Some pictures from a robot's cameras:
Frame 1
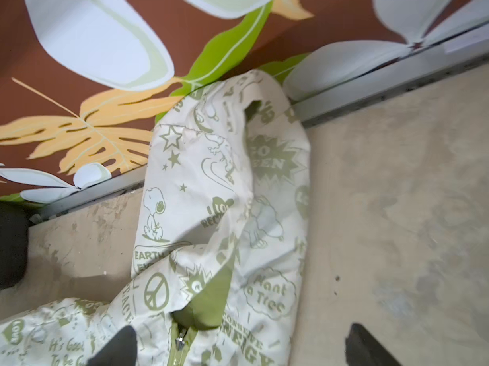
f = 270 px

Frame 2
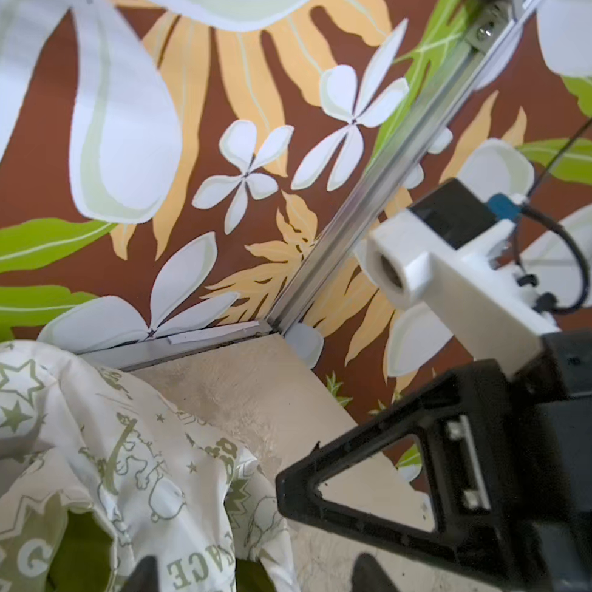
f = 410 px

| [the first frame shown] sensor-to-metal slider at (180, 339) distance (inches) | 10 |
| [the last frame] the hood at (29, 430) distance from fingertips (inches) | 6 |
